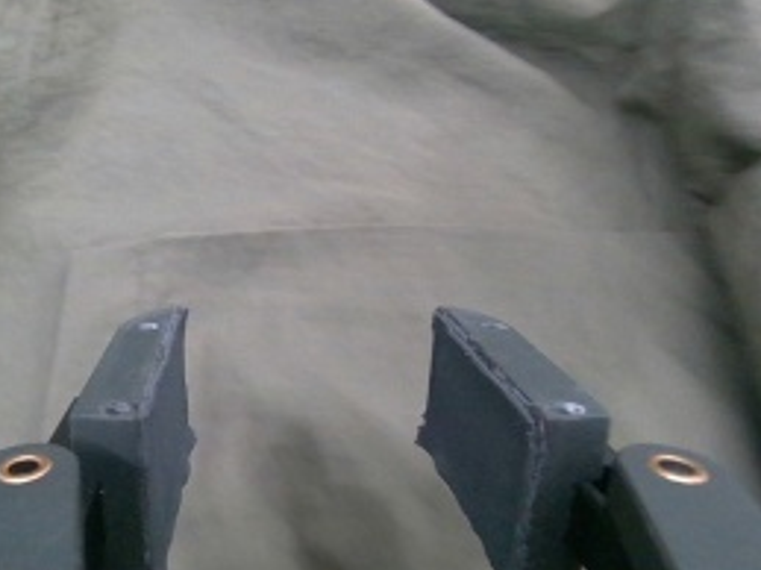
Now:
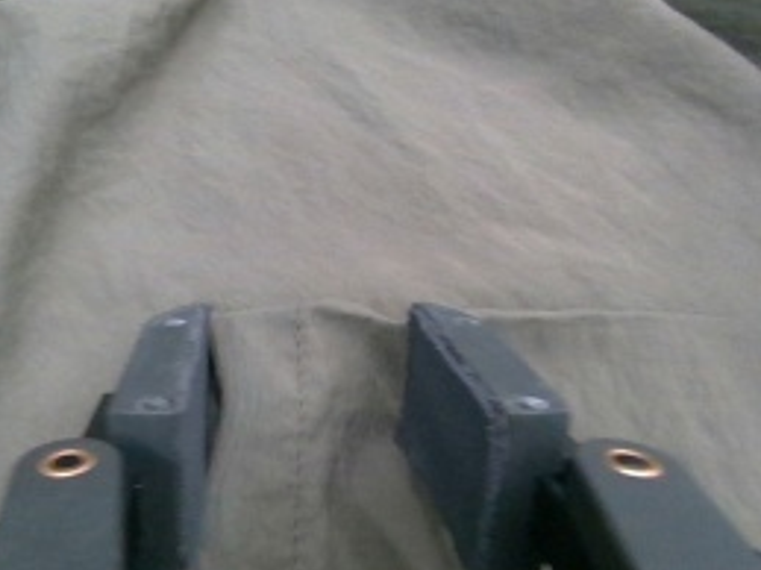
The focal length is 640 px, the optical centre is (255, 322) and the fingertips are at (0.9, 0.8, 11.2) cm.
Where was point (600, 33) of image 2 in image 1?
[398, 38]
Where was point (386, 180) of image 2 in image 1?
[236, 157]
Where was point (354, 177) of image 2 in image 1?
[213, 157]
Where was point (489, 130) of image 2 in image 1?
[316, 116]
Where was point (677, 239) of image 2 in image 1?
[445, 179]
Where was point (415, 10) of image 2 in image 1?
[270, 33]
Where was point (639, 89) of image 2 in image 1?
[428, 76]
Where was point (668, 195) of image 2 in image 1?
[444, 149]
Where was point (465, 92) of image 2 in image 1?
[303, 91]
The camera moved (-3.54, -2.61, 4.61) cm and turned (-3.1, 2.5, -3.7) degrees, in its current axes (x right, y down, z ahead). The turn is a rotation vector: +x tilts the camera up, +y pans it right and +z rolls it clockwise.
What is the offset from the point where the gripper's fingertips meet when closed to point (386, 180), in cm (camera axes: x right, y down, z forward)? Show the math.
Match in image 1: (236, 157)
Lens distortion: small
Corrected for the turn = (236, 157) rotated by (3.1, -2.5, 3.7) degrees = (220, 117)
Parallax in x = 220 − 386 = -166 px
Pixels from centre = 220 − 255 = -35 px
Depth = (focal length × move right − pixels from centre × move ahead) ÷ parallax = (640 × (-3.54) − (-35) × 4.61) ÷ (-166) = (-2265.6 − (-161.35)) ÷ (-166) = -2104.25 ÷ (-166) = 12.7 cm
Right of the camera = (x − centre x) × depth ÷ focal length = (386 − 255) × 12.7 ÷ 640 = 2.6 cm
Down from the camera = (y − centre y) × depth ÷ focal length = (180 − 322) × 12.7 ÷ 640 = -2.8 cm
Offset = (right, down, depth) − fingertips = (2.6, -2.8, 12.7) − (0.9, 0.8, 11.2) = (1.7, -3.6, 1.5) cm
Would the fingertips close on that exact spot? no
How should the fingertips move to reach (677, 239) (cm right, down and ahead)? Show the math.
Match in image 1: (445, 179)
Lens distortion: small
Corrected for the turn = (445, 179) rotated by (3.1, -2.5, 3.7) degrees = (427, 156)
Parallax in x = 427 − 677 = -250 px
Pixels from centre = 427 − 255 = 172 px
Depth = (focal length × move right − pixels from centre × move ahead) ÷ parallax = (640 × (-3.54) − 172 × 4.61) ÷ (-250) = (-2265.6 − 792.92) ÷ (-250) = -3058.52 ÷ (-250) = 12.2 cm
Right of the camera = (x − centre x) × depth ÷ focal length = (677 − 255) × 12.2 ÷ 640 = 8.0 cm
Down from the camera = (y − centre y) × depth ÷ focal length = (239 − 322) × 12.2 ÷ 640 = -1.6 cm
Offset = (right, down, depth) − fingertips = (8.0, -1.6, 12.2) − (0.9, 0.8, 11.2) = (7.1, -2.4, 1.0) cm
Would the fingertips close on that exact spot? no
